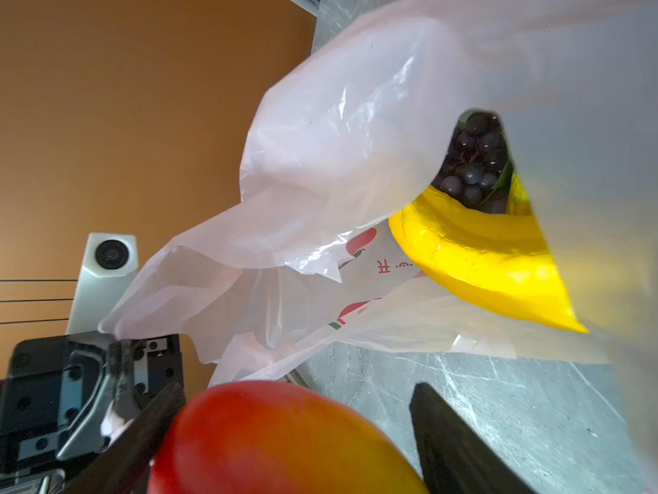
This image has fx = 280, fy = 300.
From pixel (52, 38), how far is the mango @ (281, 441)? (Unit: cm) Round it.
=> 63 cm or so.
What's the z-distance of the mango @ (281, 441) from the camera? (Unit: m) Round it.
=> I'd estimate 0.07 m.
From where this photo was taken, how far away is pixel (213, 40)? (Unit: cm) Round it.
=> Its depth is about 51 cm.
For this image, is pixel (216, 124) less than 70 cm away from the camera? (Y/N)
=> Y
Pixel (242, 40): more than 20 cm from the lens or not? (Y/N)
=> Y
